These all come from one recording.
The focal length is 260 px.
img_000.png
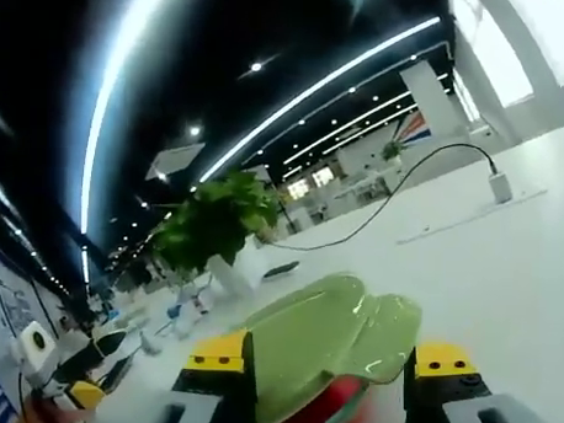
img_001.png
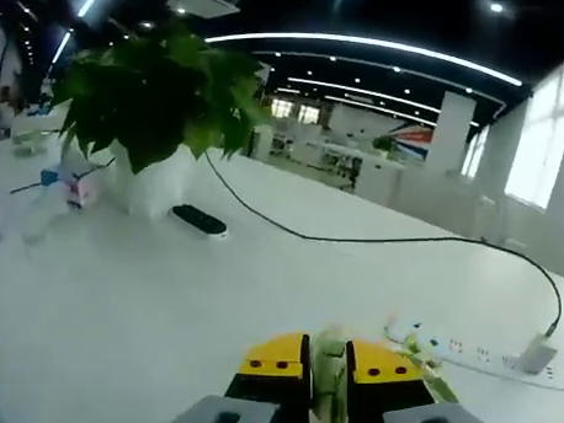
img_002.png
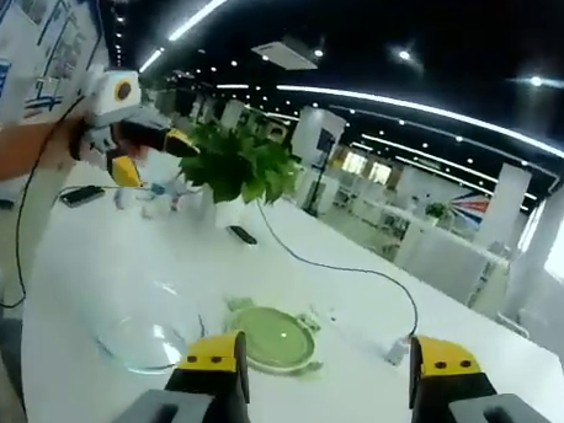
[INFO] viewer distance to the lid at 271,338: 0.41m
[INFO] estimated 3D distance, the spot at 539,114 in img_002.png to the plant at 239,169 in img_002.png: 3.55m
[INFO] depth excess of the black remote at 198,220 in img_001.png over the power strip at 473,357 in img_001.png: 0.21m
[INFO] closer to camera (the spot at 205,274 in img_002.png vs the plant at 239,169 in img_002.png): the spot at 205,274 in img_002.png
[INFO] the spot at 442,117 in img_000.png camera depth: 4.07m
